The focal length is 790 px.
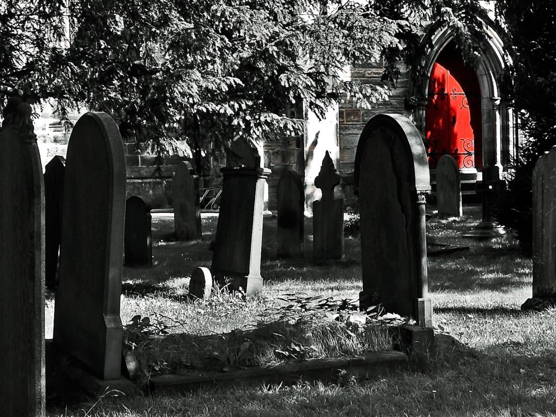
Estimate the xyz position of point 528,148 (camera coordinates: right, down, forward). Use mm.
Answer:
(3480, -838, 11089)

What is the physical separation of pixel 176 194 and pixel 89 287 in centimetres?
850

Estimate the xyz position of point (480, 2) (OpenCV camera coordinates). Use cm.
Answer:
(489, -498, 1924)

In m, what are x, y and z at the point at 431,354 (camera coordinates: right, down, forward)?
(1.00, 0.96, 5.23)

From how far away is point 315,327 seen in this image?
16.8 feet

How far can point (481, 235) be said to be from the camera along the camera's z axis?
1289cm

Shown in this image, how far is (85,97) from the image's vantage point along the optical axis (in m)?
7.54

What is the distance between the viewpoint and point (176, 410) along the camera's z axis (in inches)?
167

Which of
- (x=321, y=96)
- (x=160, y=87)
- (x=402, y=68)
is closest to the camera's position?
(x=160, y=87)

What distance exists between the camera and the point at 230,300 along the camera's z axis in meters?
7.71

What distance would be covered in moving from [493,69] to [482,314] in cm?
1483

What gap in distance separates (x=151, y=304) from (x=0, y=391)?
13.4 feet

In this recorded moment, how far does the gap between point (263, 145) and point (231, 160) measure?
8.99 metres

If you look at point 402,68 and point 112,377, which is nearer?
point 112,377

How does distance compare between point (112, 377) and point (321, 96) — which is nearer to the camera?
point (112, 377)

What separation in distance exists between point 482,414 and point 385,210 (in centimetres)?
208

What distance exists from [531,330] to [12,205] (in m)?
4.29

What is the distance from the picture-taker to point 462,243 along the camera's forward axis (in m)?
12.6

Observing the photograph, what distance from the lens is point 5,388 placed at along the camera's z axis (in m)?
3.49

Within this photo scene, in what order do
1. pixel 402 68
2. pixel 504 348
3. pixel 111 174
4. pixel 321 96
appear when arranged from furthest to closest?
1. pixel 402 68
2. pixel 321 96
3. pixel 504 348
4. pixel 111 174

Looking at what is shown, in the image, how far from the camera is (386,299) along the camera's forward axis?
19.5ft

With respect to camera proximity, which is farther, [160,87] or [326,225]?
[326,225]

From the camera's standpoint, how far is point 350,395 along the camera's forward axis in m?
4.57
